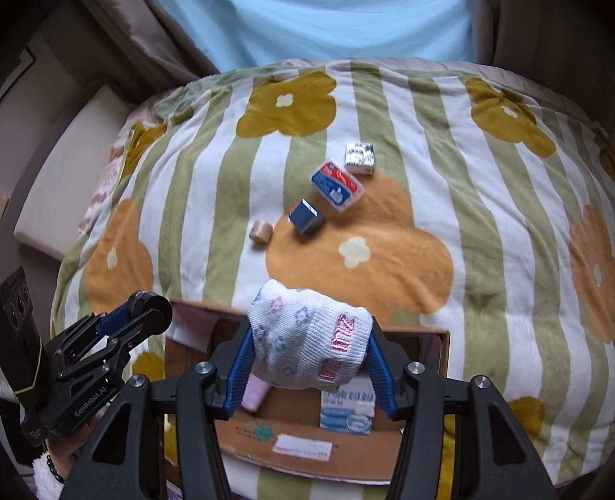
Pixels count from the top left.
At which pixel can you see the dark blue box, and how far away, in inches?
[306, 219], 13.8 in
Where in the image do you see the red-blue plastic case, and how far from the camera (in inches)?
[336, 185], 13.6 in
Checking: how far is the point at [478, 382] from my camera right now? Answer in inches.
2.3 in
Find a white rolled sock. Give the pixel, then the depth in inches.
[308, 340], 3.8 in
